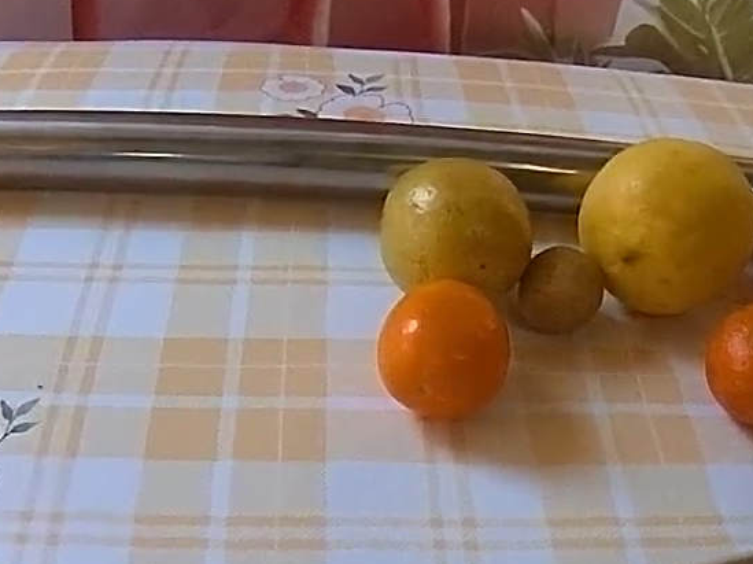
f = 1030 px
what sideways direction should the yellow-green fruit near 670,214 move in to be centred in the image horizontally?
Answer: left
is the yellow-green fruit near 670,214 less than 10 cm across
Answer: yes
